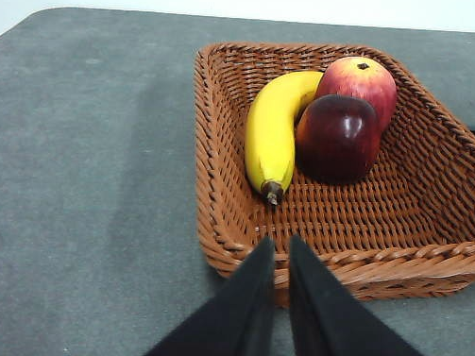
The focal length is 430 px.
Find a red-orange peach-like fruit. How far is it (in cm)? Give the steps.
Location: (357, 84)
Edges: (326, 70), (395, 105)
Size in pixels = √((395 - 326)² + (105 - 70)²) = 77 px
True size ≈ 6.4 cm
Distance from the camera = focal length × true size / size in pixels = 430 × 6.4 / 77 = 35.7 cm
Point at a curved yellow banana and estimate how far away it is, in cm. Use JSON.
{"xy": [274, 132], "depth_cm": 31.4}
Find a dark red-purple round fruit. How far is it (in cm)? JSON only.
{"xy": [339, 138], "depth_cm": 30.3}
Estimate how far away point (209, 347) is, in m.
0.072
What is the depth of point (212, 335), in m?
0.075
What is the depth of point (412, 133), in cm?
35.1
